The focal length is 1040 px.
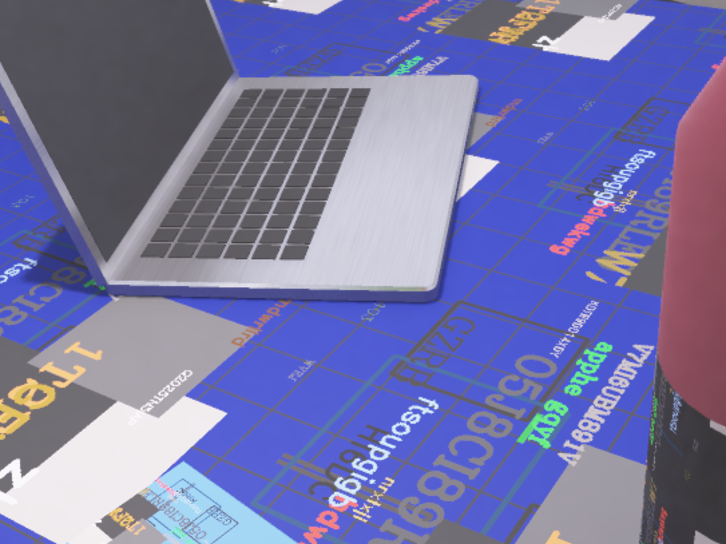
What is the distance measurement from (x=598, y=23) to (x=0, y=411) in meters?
0.67

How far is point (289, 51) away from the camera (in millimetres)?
1007

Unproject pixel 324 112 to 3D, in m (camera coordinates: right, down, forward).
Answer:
(-0.031, -0.129, 0.854)

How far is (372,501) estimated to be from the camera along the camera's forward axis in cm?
50.8

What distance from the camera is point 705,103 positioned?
11.29 inches

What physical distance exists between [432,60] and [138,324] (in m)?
0.43

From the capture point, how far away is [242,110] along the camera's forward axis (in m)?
0.87

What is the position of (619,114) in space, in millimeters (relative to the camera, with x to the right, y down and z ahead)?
(206, -126, 833)

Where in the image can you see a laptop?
(199, 134)

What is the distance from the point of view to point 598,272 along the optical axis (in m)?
0.65

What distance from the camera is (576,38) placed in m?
0.97

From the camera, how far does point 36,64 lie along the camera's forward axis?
2.101ft

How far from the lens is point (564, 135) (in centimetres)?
81.1
